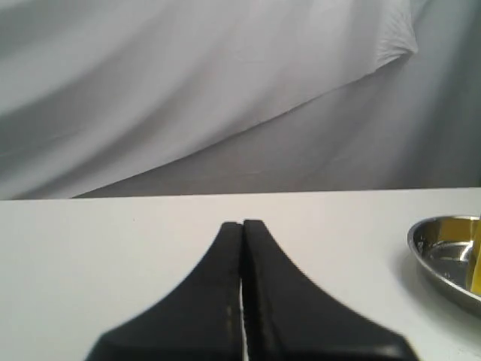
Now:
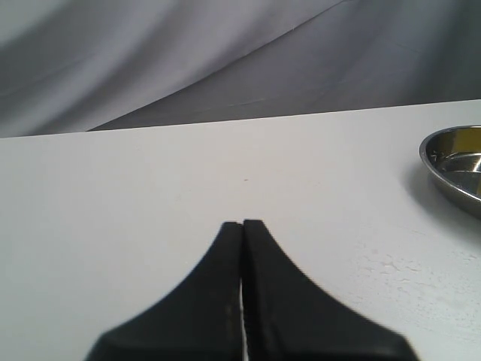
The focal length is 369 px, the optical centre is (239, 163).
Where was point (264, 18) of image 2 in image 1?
[262, 100]
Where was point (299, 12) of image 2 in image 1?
[294, 96]
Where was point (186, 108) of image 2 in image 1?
[183, 177]
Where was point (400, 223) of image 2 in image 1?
[390, 312]
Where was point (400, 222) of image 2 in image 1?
[390, 310]
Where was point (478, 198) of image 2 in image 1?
[461, 289]
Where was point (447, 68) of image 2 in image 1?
[432, 155]
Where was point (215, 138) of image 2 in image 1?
[211, 212]
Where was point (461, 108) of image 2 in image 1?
[445, 197]
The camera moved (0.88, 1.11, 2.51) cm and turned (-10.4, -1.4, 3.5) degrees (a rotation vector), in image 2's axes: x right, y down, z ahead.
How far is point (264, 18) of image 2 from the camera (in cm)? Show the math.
Match in image 1: (262, 100)
Lens distortion: small
Corrected for the turn = (262, 100) rotated by (10.4, 1.4, -3.5) degrees = (266, 26)
Parallax in y = 26 - 18 = 8 px, too small to triangulate
Depth by eye ≈ 115.5 cm
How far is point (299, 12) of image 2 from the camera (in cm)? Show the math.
Match in image 1: (294, 96)
Lens distortion: small
Corrected for the turn = (294, 96) rotated by (10.4, 1.4, -3.5) degrees = (300, 19)
Parallax in y = 19 - 12 = 7 px, too small to triangulate
Depth by eye ≈ 116.8 cm
